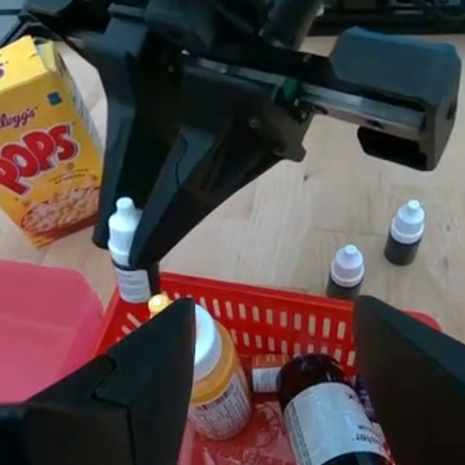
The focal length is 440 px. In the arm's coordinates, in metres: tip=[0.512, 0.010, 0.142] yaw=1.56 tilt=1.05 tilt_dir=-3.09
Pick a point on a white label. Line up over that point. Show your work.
White label: pixel (330, 420)
Spot straight below the gripper: (284, 431)
Gap right in the picture ≈ 0.019 m
Gap up in the picture ≈ -0.001 m
Picture right, in the arm's axes = (cos(yaw), sin(yaw)) = (cos(1.56), sin(1.56)) = (0.011, 1.000)
Picture up, in the arm's axes = (-sin(yaw), cos(yaw)) = (-1.000, 0.011)
Move = gap right · picture right + gap up · picture up = 0.019 · (0.011, 1.000) + (-0.001) · (-1.000, 0.011) = (0.001, 0.019) m
Target = tip + move = (0.512, 0.010) + (0.001, 0.019) = (0.513, 0.029) m
Distance to move = √(0.001² + 0.019²) = 0.019 m
Lined up already (within 0.02 m)? 0.019 < 0.02, so yes
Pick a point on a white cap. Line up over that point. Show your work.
White cap: pixel (206, 338)
Spot straight below the gripper: (284, 431)
Gap right in the picture ≈ -0.024 m
Gap up in the picture ≈ 0.015 m
Picture right, in the arm's axes = (cos(yaw), sin(yaw)) = (cos(1.56), sin(1.56)) = (0.011, 1.000)
Picture up, in the arm's axes = (-sin(yaw), cos(yaw)) = (-1.000, 0.011)
Move = gap right · picture right + gap up · picture up = -0.024 · (0.011, 1.000) + 0.015 · (-1.000, 0.011) = (-0.015, -0.024) m
Target = tip + move = (0.512, 0.010) + (-0.015, -0.024) = (0.497, -0.014) m
Distance to move = √((-0.015)² + (-0.024)²) = 0.028 m
Lined up already (within 0.02 m)? 0.028 ≥ 0.02, so no
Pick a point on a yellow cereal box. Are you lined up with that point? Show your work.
Yellow cereal box: pixel (25, 136)
Spot straight below the gripper: (284, 431)
Gap right in the picture ≈ -0.134 m
Gap up in the picture ≈ 0.148 m
Picture right, in the arm's axes = (cos(yaw), sin(yaw)) = (cos(1.56), sin(1.56)) = (0.011, 1.000)
Picture up, in the arm's axes = (-sin(yaw), cos(yaw)) = (-1.000, 0.011)
Move = gap right · picture right + gap up · picture up = -0.134 · (0.011, 1.000) + 0.148 · (-1.000, 0.011) = (-0.149, -0.132) m
Target = tip + move = (0.512, 0.010) + (-0.149, -0.132) = (0.363, -0.122) m
Distance to move = √((-0.149)² + (-0.132)²) = 0.199 m
Lined up (within 0.02 m)? 0.199 ≥ 0.02, so no
